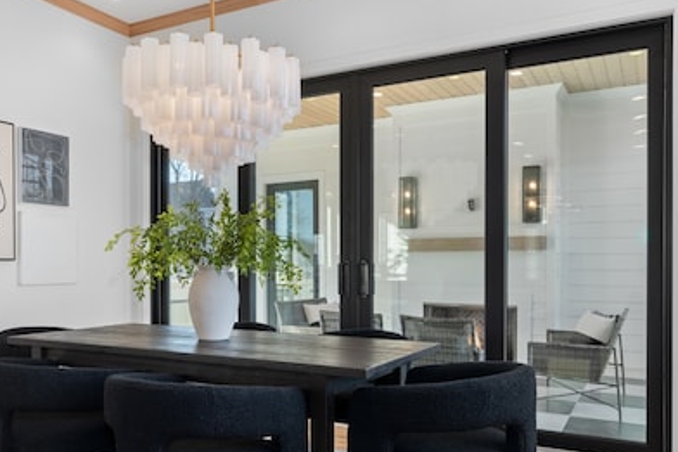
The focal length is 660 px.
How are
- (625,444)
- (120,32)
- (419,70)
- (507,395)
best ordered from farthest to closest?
(120,32)
(419,70)
(625,444)
(507,395)

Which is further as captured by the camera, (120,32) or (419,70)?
(120,32)

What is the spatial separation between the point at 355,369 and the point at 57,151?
325cm

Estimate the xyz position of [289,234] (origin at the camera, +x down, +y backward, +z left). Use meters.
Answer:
(0.06, -4.69, 0.36)

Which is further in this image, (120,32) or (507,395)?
(120,32)

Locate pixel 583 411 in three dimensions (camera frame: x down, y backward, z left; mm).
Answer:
(1035, -3744, -1351)

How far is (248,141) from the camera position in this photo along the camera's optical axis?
10.7 ft

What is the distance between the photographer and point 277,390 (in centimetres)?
196

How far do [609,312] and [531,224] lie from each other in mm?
632

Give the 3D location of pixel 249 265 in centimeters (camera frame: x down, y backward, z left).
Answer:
(17, -275, 38)

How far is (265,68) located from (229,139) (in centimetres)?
38

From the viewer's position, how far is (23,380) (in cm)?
201

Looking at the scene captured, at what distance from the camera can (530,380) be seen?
2149mm

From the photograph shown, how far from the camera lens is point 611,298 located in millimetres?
3700

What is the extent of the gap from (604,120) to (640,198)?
1.53ft

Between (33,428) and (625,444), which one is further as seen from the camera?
(625,444)

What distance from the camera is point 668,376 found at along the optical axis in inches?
138

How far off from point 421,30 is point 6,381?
313 cm

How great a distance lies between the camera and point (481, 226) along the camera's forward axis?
400cm

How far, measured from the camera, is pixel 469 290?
4029 mm

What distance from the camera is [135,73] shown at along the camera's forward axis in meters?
3.07

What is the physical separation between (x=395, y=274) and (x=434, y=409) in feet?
7.51

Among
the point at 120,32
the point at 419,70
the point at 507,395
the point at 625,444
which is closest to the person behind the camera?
the point at 507,395
